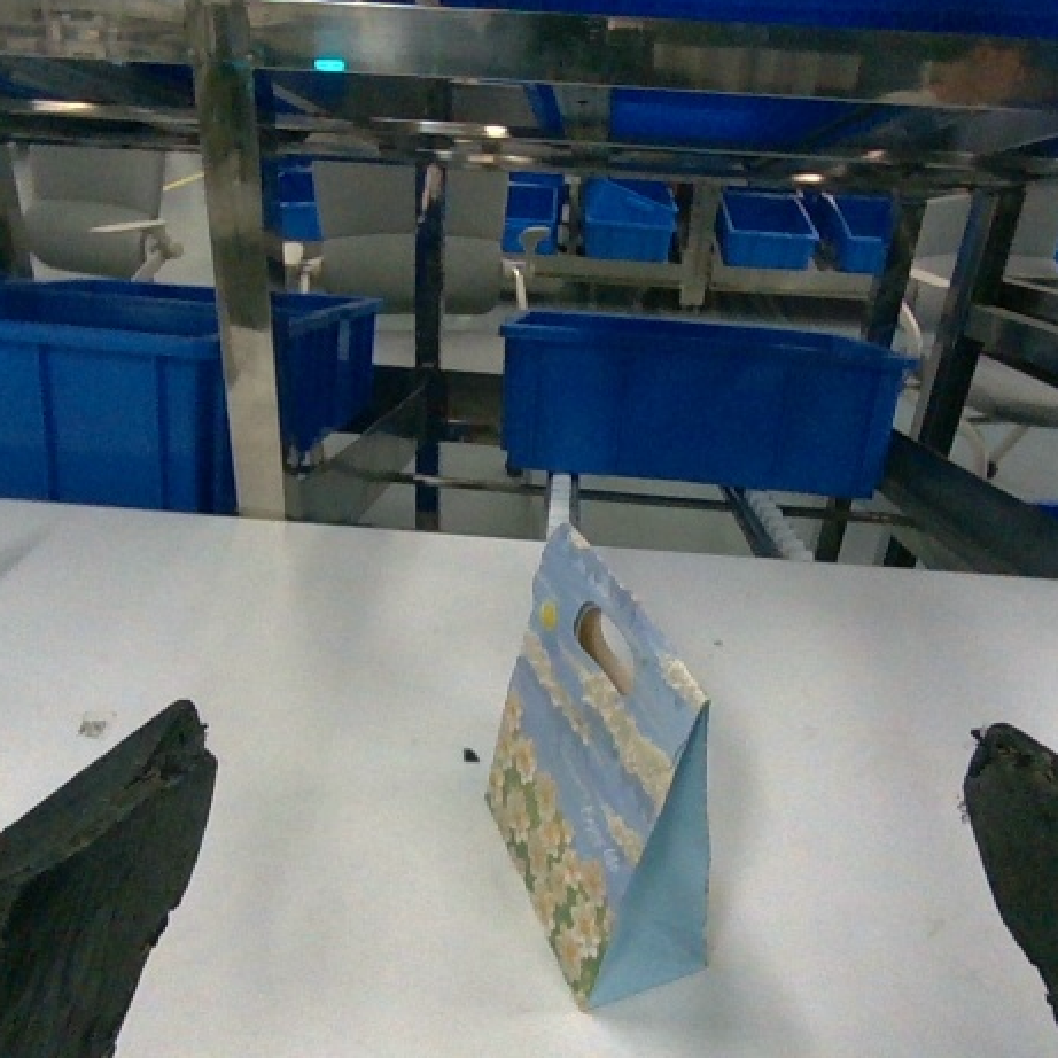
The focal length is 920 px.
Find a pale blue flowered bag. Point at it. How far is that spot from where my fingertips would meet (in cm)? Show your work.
Where the fingertips would meet: at (585, 738), depth ~ 10.1 cm
Pale blue flowered bag: at (597, 776), depth ~ 35.5 cm
Forward = object depth - fingertip depth = 35.5 - 10.1 = 25.4 cm
Right of the fingertips ~ 2.7 cm
Down from the fingertips ~ 7.3 cm
Total distance = sqrt(forward**2 + right**2 + down**2) = sqrt(25.4**2 + 2.7**2 + 7.3**2) = 26.6 cm
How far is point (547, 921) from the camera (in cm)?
39.0
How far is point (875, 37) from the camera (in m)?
0.501
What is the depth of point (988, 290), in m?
1.120
